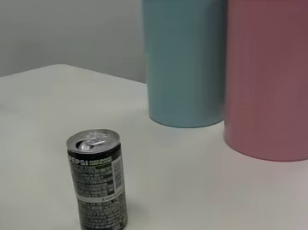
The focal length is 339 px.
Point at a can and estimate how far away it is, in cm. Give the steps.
Location: (97, 182)
Opposite edges: (74, 186), (123, 181)
Apparent size = sqrt((123 - 74)^2 + (186 - 181)^2) = 49 px
True size ≈ 4.9 cm
Depth = focal length * true size / apparent size = 339 * 4.9 / 49 = 33.9 cm
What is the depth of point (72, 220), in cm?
38.2
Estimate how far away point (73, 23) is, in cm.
168.7
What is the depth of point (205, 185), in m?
0.426
